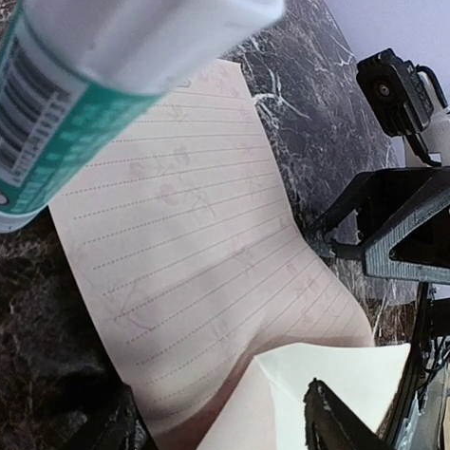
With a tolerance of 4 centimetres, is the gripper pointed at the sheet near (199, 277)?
Yes.
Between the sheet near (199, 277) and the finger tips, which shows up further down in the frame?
The finger tips.
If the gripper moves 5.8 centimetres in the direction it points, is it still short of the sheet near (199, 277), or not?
No.
